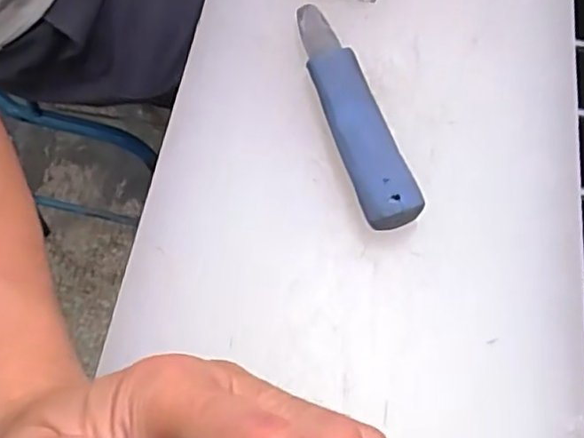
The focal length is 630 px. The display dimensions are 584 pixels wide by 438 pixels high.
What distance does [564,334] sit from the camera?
0.320 meters

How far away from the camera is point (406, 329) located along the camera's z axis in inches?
12.52

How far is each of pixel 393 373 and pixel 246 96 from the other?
0.607 feet

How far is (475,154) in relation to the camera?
37.5 cm

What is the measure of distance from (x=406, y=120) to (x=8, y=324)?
24.2 cm

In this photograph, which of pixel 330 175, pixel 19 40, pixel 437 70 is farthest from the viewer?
pixel 19 40

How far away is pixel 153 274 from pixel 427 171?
0.163 meters

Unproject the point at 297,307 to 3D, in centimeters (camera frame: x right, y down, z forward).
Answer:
(0.3, 4.5, 32.5)

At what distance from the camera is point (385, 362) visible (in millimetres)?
309

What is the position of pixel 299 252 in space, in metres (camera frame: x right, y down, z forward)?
(0.004, 0.018, 0.345)

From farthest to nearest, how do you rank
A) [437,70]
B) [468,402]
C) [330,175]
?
[437,70] → [330,175] → [468,402]

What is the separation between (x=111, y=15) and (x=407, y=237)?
1.177 feet

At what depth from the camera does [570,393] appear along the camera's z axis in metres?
0.311

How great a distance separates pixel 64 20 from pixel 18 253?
0.994 feet

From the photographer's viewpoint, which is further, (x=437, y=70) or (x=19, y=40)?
(x=19, y=40)

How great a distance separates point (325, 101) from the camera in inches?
14.12

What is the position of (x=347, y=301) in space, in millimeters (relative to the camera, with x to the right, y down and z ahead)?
(29, 42, 326)

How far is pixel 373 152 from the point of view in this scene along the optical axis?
1.116ft

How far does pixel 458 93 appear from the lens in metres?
0.392

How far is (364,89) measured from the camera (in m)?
0.364

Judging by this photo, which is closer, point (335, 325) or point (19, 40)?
point (335, 325)

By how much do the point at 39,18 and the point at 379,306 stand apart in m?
0.407
